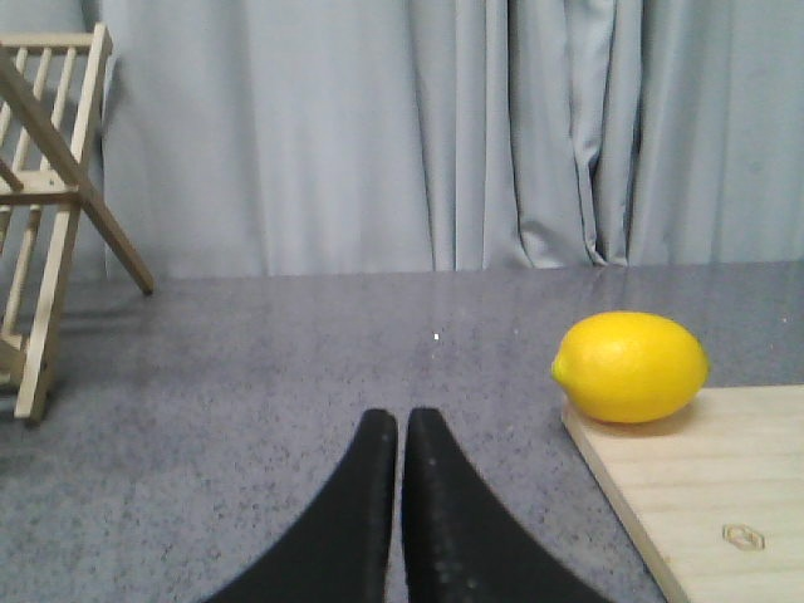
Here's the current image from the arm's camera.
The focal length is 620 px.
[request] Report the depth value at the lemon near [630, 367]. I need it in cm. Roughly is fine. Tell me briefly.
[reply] The distance between the lens and the lemon near [630, 367] is 34 centimeters.
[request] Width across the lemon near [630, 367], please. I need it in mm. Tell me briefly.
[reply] The lemon near [630, 367] is roughly 87 millimeters across.
